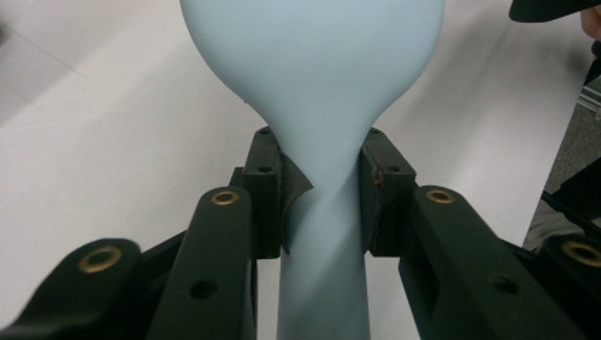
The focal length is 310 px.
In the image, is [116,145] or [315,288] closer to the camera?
[315,288]

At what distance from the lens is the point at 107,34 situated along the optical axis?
20.6 centimetres

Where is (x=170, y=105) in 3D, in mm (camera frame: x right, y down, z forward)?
(-80, -40, 189)

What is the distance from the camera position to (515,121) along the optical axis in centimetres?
19.9

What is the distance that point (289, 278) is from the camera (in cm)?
8.8

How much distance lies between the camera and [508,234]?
0.561 ft

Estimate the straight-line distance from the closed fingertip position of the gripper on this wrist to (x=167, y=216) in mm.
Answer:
100

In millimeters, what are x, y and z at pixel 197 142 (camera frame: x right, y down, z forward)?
(-61, -17, 182)

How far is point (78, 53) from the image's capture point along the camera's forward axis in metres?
0.200

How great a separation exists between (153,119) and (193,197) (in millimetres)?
57

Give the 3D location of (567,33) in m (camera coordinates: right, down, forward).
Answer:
(0.201, -0.104, 0.231)

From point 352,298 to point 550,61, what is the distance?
0.242m

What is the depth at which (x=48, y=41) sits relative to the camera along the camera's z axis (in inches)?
7.94

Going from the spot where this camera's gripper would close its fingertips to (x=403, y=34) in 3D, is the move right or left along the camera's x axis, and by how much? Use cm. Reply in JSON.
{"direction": "right", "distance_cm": 2.0}

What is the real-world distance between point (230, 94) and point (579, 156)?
42.02 inches

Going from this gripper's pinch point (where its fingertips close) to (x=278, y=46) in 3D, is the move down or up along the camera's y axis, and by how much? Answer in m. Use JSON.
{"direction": "up", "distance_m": 0.023}

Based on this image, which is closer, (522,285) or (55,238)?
(522,285)

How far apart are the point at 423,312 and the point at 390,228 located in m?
0.021

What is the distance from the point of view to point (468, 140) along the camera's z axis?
0.629 feet

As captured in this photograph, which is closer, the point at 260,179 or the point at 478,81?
the point at 260,179

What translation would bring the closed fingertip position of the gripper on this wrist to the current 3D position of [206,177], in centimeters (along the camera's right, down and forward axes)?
(-5.8, 0.9, 6.6)

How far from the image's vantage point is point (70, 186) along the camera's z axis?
16.8cm

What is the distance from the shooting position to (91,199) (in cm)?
16.6

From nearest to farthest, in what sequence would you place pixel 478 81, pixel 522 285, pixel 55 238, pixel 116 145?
pixel 522 285
pixel 55 238
pixel 116 145
pixel 478 81

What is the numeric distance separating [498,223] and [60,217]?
0.240 metres

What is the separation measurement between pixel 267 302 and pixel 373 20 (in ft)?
0.439

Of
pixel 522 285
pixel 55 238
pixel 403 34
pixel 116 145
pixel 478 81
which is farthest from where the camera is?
pixel 478 81
